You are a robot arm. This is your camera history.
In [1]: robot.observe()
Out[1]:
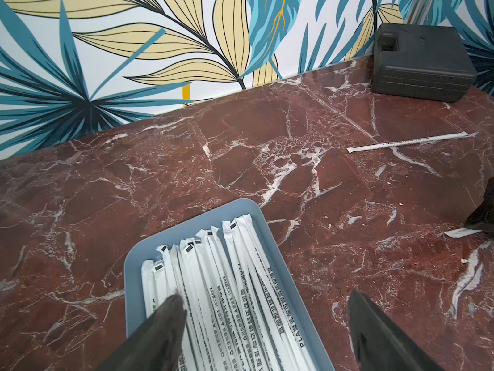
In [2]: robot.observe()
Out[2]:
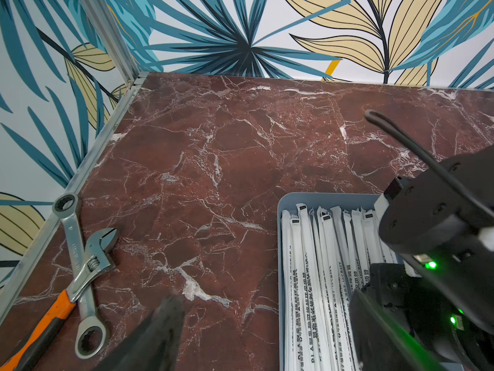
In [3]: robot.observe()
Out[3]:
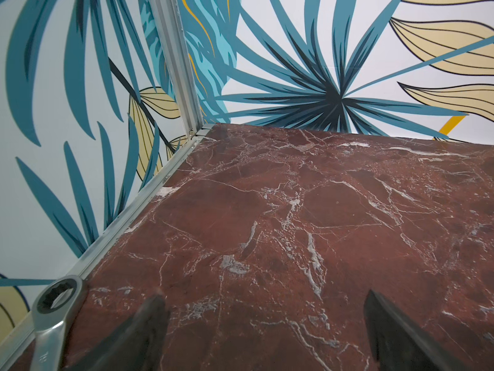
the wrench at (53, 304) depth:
19.7cm
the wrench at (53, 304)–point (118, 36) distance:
31.7cm
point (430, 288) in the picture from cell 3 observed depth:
17.4cm
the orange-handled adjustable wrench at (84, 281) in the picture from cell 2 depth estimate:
28.6cm
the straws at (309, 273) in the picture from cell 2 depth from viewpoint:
27.0cm
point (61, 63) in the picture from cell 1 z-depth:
42.9cm
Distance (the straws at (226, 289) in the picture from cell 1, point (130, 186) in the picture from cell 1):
25.9cm
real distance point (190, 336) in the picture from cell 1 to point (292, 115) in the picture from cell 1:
41.3cm
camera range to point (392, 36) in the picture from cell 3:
30.5cm
